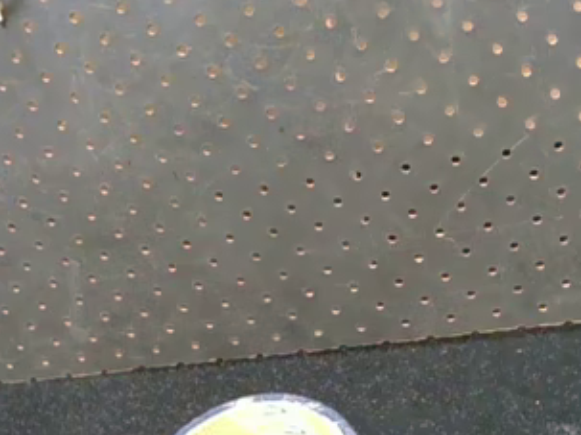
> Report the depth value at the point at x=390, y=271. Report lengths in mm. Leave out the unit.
344
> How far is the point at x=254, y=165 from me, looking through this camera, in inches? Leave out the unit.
13.4
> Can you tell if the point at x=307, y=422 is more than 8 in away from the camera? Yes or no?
yes
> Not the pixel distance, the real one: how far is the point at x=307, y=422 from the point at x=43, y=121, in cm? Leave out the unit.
21.8
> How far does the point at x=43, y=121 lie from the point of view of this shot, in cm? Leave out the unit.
35.6
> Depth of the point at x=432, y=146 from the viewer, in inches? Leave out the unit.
12.5
